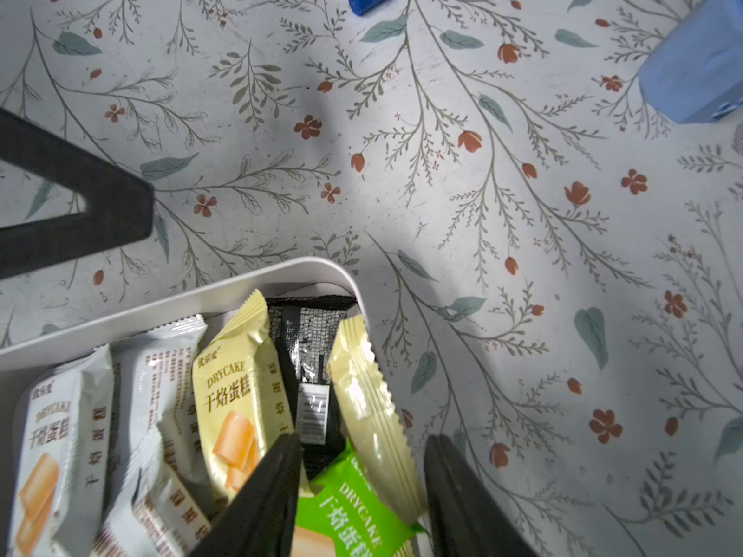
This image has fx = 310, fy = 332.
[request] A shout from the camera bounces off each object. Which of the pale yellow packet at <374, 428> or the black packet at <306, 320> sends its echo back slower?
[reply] The black packet.
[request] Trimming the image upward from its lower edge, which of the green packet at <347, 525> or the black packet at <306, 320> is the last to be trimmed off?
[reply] The black packet.
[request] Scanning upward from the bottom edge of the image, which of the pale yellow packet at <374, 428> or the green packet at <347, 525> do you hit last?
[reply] The pale yellow packet.
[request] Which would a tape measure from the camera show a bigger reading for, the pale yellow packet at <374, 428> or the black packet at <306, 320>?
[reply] The black packet.
